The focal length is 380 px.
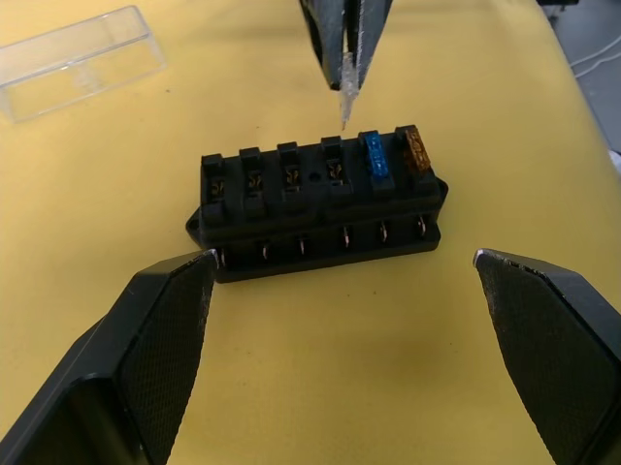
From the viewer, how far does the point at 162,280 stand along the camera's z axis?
0.237 feet

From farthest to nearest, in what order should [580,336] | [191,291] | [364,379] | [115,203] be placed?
[115,203], [364,379], [191,291], [580,336]

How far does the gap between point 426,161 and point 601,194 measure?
90 mm

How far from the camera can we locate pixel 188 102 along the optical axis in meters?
0.215

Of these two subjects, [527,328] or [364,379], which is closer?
[527,328]

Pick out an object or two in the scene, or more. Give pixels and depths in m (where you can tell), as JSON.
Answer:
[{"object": "black fuse box", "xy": [320, 208], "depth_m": 0.136}, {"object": "clear cover", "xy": [80, 60]}, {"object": "pale fuse", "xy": [345, 106]}, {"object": "yellow mat", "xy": [320, 368], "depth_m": 0.135}, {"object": "blue fuse", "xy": [375, 159], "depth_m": 0.140}]

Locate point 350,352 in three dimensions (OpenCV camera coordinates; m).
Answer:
(0.015, 0.044, 0.137)

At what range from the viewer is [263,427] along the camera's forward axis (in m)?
0.127

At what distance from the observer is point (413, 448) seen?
12.0cm

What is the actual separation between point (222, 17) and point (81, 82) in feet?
0.328

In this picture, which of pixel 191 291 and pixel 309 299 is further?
pixel 309 299

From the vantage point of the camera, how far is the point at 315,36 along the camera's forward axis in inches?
4.67

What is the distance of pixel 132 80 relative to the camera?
0.751ft

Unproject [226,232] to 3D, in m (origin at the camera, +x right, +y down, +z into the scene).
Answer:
(-0.029, 0.001, 0.134)

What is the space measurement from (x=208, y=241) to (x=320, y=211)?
0.041 meters

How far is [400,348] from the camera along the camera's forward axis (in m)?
0.136

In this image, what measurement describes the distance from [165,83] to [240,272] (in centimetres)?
14.5

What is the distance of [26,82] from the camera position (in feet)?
0.774
